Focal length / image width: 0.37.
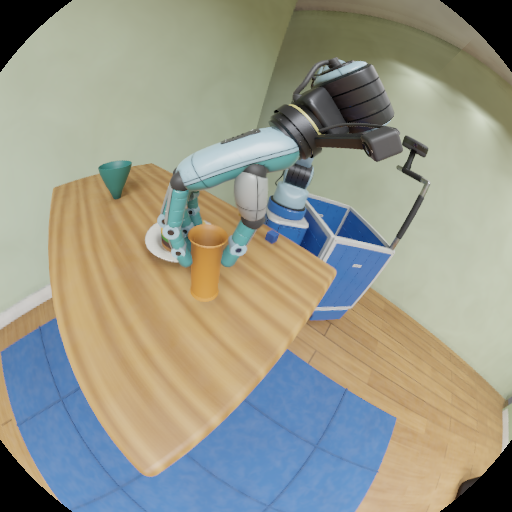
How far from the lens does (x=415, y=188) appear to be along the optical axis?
44.25 inches

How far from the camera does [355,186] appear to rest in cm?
146.8

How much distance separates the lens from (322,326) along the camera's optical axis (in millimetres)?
1210

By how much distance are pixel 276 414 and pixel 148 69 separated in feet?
6.331

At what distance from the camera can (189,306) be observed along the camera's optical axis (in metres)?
0.299

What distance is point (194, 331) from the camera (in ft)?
0.873

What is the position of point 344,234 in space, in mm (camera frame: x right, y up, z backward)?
(665, 162, -1317)

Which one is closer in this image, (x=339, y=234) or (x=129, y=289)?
(x=129, y=289)

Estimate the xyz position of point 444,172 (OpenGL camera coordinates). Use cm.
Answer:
(154.2, 68.3, -88.9)

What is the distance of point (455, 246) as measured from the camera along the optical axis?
39.79 inches

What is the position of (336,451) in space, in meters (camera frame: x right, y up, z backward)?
(0.409, -0.993, -0.529)

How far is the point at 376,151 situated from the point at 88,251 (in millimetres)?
511

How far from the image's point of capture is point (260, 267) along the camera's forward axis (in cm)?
42.3

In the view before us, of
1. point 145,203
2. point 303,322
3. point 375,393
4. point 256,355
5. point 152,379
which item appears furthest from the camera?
point 375,393

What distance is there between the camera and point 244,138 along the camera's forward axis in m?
0.149

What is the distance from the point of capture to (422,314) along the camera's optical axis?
138.7cm

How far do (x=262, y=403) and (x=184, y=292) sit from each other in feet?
2.579

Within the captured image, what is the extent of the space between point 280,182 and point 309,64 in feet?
5.242

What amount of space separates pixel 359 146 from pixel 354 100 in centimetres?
6.8

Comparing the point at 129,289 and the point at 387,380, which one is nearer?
the point at 129,289

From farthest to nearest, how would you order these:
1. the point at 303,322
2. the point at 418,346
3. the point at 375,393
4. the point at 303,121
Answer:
the point at 418,346, the point at 375,393, the point at 303,322, the point at 303,121

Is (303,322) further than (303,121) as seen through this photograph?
Yes

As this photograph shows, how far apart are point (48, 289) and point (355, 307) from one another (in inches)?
92.54
